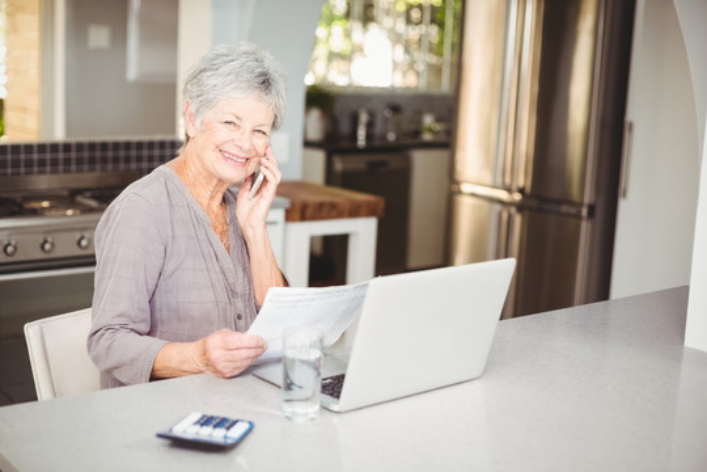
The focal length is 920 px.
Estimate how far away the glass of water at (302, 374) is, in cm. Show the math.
Endpoints: (304, 329), (300, 420)
Physical span: about 15.1 cm
Apparent span = sqrt((304 - 300)^2 + (420 - 329)^2) = 91 px
Depth = focal length * physical span / apparent span = 920 * 15.1 / 91 = 152.7 cm
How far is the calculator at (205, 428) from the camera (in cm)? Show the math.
Endpoints: (156, 436), (254, 425)
Physical span: about 15.1 cm
Apparent span = sqrt((254 - 156)^2 + (436 - 425)^2) = 99 px
Depth = focal length * physical span / apparent span = 920 * 15.1 / 99 = 140.3 cm
